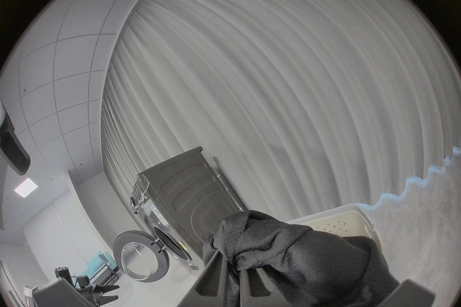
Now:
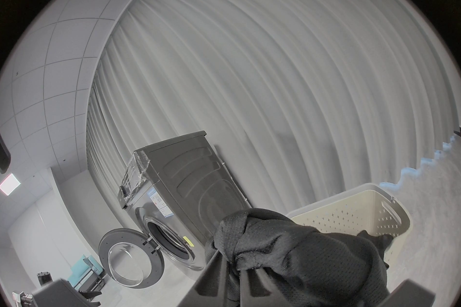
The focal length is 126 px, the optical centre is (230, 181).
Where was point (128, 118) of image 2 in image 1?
[138, 130]
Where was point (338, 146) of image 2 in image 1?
[332, 158]
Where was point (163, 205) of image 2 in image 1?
[161, 217]
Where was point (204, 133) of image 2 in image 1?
[200, 149]
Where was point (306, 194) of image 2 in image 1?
[302, 203]
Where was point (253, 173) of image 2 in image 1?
[251, 183]
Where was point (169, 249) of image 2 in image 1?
[173, 250]
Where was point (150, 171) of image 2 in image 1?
[150, 191]
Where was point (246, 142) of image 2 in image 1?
[242, 154]
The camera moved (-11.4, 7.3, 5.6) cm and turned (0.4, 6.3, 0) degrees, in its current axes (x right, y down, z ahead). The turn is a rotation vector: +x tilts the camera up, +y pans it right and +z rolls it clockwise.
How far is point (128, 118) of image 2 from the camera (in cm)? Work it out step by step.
Same point in image 1: (138, 130)
Lens distortion: too large to triangulate
Estimated depth: about 99.1 cm
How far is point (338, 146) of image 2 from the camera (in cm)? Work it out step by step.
Same point in image 1: (332, 158)
Lens distortion: too large to triangulate
Estimated depth: about 52.8 cm
